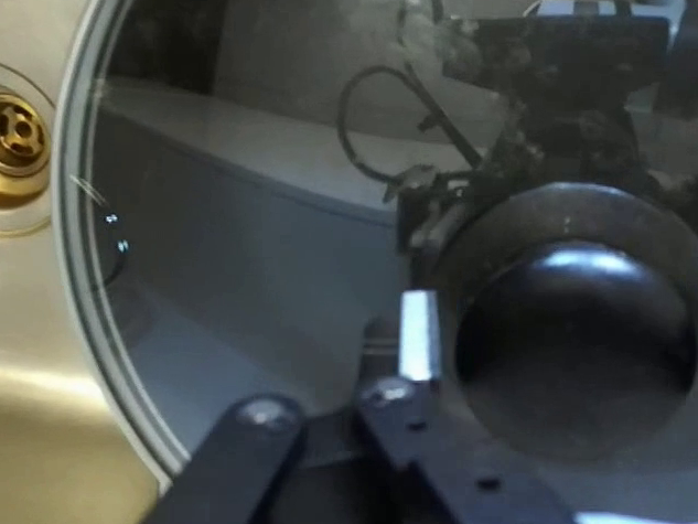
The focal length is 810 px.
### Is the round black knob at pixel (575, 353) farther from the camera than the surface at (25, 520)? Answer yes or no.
No

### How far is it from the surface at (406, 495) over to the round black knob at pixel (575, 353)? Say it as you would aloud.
Three inches

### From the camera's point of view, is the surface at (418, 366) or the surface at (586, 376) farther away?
The surface at (586, 376)

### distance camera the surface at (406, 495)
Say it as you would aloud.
Four inches

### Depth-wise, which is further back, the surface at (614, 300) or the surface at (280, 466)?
The surface at (614, 300)

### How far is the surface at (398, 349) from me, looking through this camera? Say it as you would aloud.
Six inches

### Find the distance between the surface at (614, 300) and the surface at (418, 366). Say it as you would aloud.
Two inches

